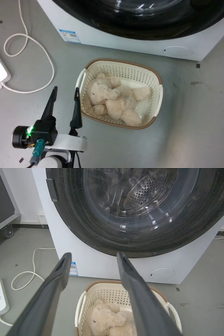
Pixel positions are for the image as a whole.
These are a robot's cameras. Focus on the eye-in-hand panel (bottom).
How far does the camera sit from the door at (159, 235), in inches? Somewhere near 15.1 inches.
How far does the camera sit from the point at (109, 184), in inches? Somewhere near 13.9 inches.
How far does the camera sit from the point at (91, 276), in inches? Somewhere near 23.4 inches.
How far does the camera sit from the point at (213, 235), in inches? Somewhere near 16.4 inches.
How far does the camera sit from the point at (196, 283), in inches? Somewhere near 25.9 inches.
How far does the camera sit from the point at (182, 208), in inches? Somewhere near 14.1 inches.
